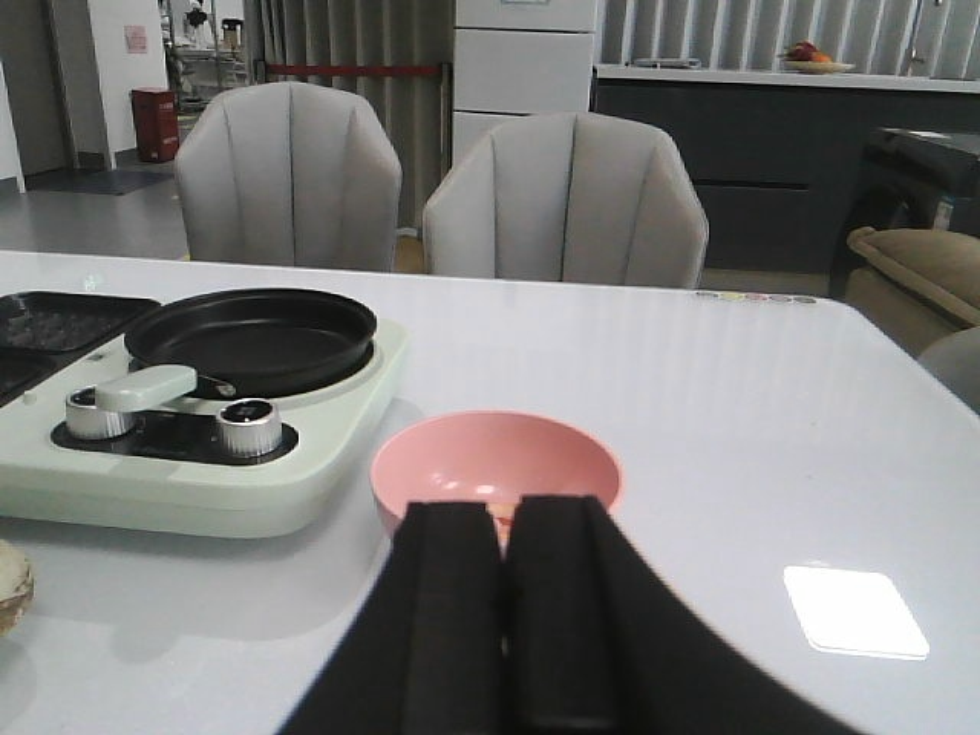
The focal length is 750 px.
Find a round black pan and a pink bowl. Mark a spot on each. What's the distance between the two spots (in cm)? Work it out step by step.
Round black pan: pixel (273, 343), depth ~ 54.9 cm
Pink bowl: pixel (492, 458), depth ~ 44.0 cm
Difference in the image plane ~ 17.2 cm
Depth difference = 54.9 - 44.0 = 10.9 cm
Total distance = sqrt(difference in the image plane**2 + depth difference**2) = sqrt(17.2**2 + 10.9**2) = 20.4 cm
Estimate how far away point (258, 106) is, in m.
1.738
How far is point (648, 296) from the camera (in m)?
0.877
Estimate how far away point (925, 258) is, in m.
1.422
